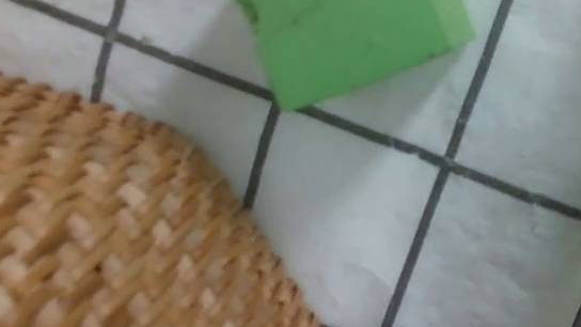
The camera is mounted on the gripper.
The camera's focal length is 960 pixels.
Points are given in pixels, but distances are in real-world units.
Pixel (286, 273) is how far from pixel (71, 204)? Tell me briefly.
The distance separating pixel (71, 204) and pixel (286, 273) is roughly 6.9 centimeters.
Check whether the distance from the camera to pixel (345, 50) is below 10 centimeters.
No
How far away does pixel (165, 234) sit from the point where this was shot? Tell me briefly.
Pixel (165, 234) lies at roughly 17.9 centimeters from the camera.
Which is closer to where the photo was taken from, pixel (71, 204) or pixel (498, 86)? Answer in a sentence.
Comparing how far pixel (71, 204) and pixel (498, 86) are from the camera, the nearer is pixel (71, 204).
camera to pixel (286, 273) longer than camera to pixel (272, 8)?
Yes
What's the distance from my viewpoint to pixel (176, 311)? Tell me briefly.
Pixel (176, 311) has a depth from the camera of 16.6 centimeters.
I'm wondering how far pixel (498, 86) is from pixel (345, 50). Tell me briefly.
The distance separating pixel (345, 50) and pixel (498, 86) is roughly 4.4 centimeters.
